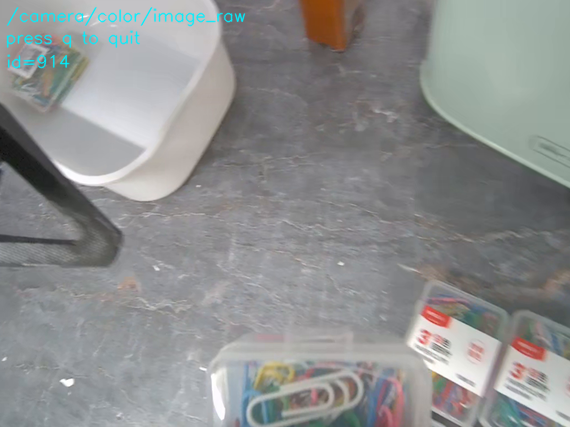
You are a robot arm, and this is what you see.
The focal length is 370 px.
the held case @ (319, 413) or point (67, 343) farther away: point (67, 343)
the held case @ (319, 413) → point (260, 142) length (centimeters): 26
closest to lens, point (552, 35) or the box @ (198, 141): point (552, 35)
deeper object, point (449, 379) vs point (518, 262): point (518, 262)
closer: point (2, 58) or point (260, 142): point (260, 142)
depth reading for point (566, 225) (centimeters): 24
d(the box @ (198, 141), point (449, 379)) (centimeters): 24
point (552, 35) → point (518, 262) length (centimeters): 13
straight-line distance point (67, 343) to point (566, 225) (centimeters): 38
